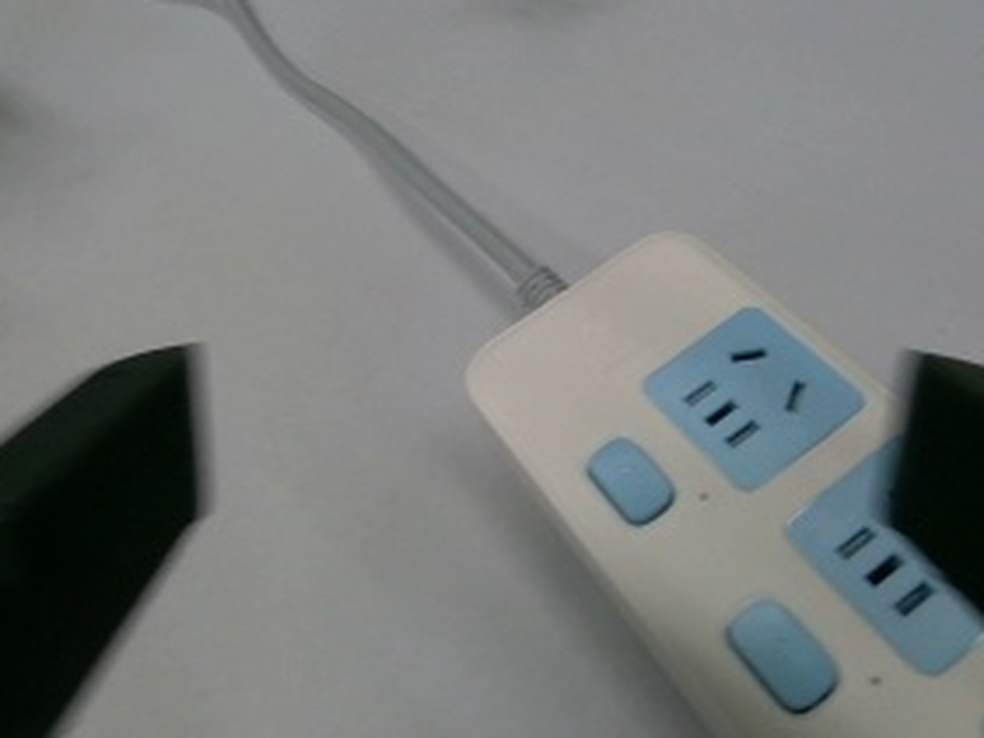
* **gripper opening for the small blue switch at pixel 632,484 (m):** 0.012
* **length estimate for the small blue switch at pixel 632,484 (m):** 0.017
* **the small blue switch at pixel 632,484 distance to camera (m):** 0.158
